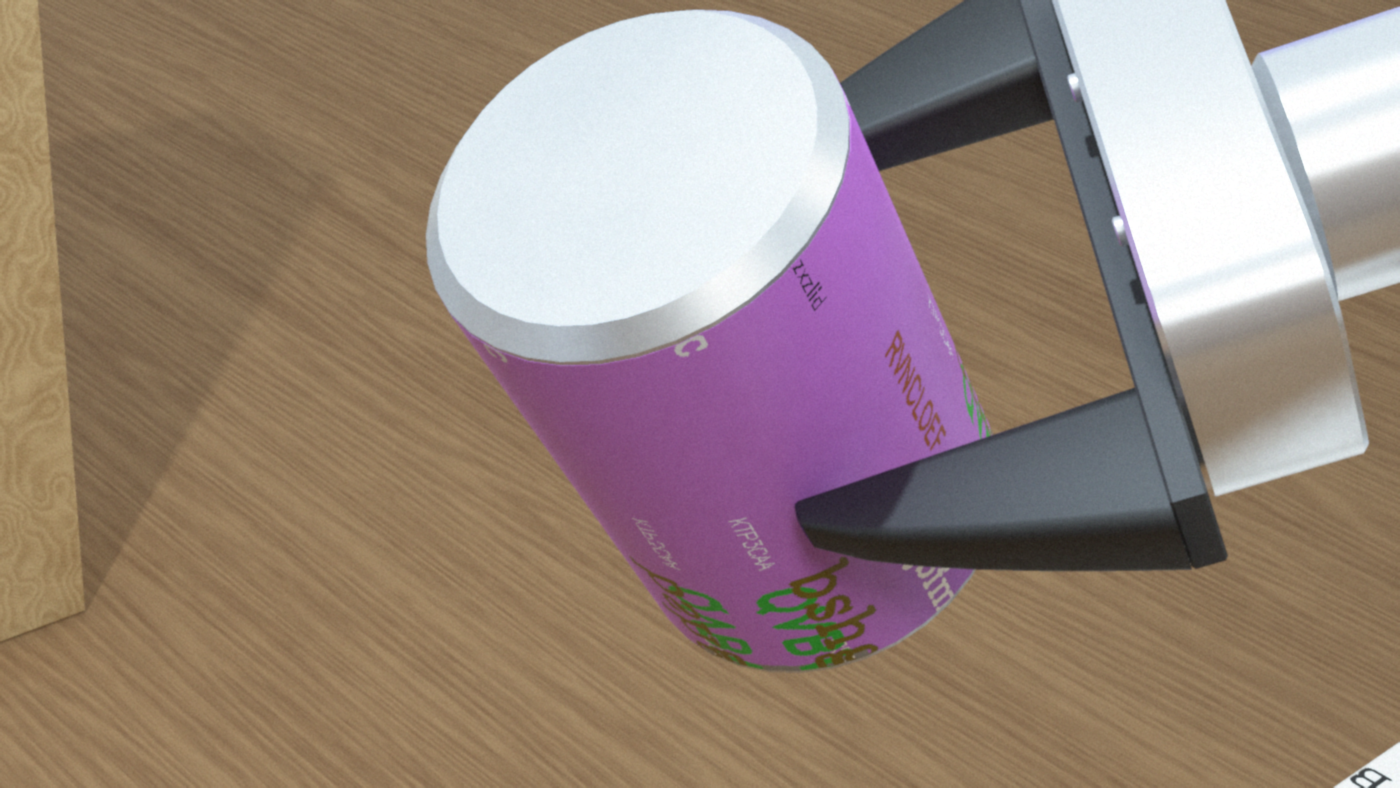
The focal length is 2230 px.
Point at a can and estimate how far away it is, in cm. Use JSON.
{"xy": [707, 322], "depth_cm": 33.9}
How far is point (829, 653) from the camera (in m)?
0.413
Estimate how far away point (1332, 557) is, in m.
2.359
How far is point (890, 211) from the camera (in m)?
0.372
